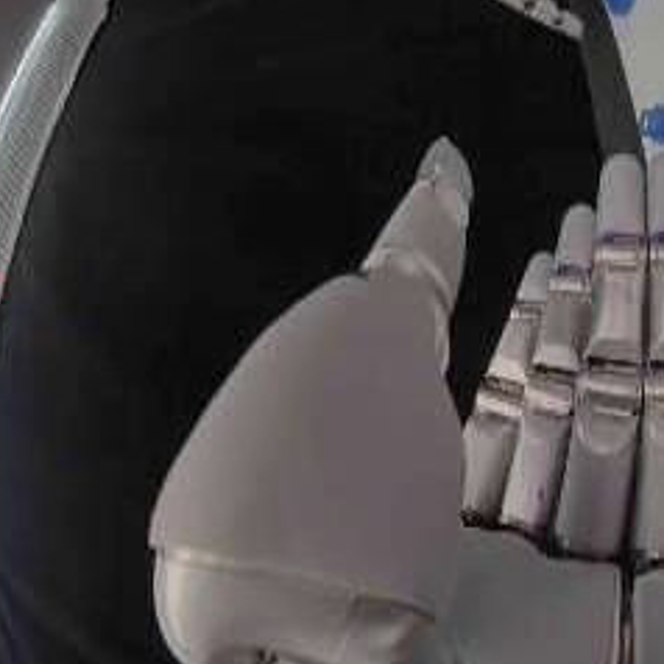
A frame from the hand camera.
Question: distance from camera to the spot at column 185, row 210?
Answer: 1.25 m

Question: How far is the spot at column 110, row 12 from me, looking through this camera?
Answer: 1.34 m

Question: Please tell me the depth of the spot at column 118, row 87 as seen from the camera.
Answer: 1.32 m

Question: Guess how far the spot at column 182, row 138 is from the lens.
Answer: 1.26 m

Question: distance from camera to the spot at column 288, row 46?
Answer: 1.21 m

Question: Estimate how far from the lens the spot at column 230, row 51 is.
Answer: 1.24 m

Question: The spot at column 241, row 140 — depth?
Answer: 1.23 m

